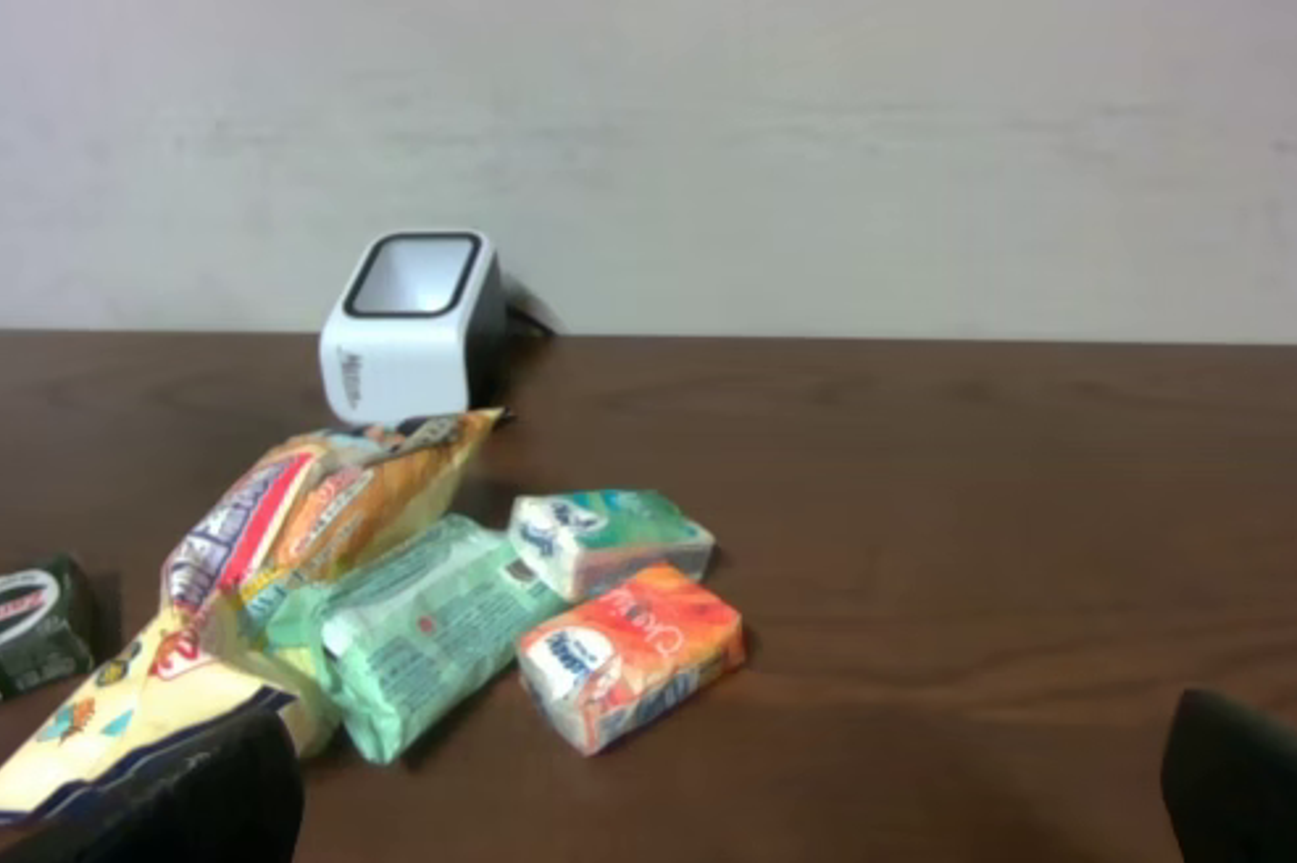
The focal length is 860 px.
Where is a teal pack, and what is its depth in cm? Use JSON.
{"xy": [409, 630], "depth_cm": 30.4}
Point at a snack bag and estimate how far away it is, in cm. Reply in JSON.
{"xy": [343, 490], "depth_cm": 33.0}
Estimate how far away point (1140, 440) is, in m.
0.468
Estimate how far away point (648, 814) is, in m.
0.277
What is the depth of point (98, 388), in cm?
57.8
